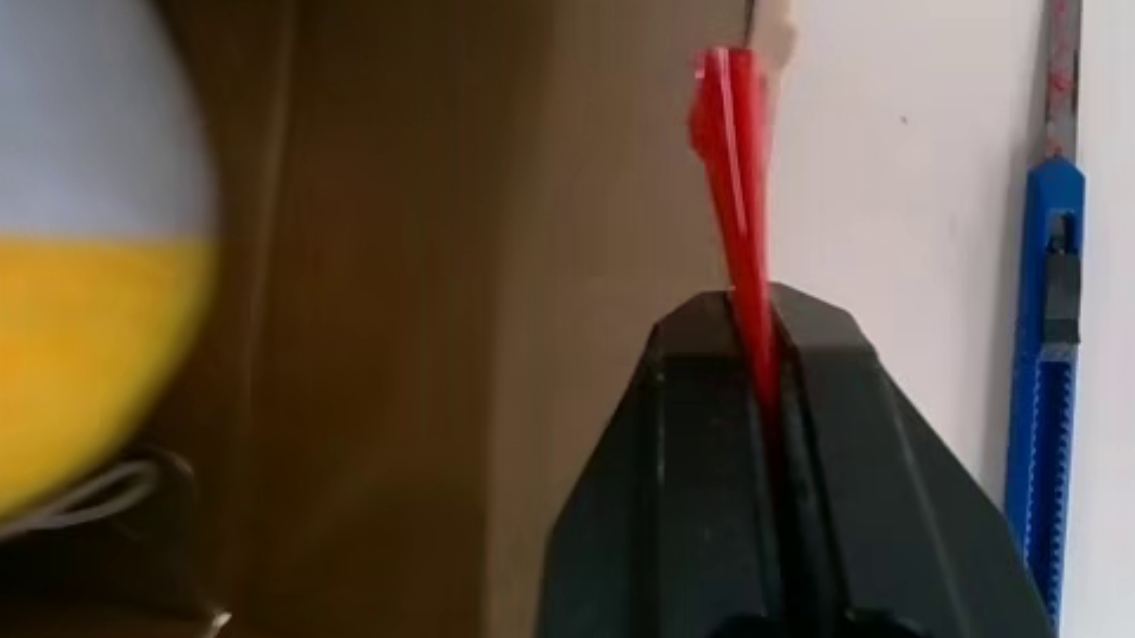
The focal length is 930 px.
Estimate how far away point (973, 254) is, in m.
0.207
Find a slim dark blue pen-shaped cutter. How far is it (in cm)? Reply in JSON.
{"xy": [1043, 386], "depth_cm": 19.2}
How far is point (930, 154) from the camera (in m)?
0.207
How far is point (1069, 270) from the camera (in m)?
0.192
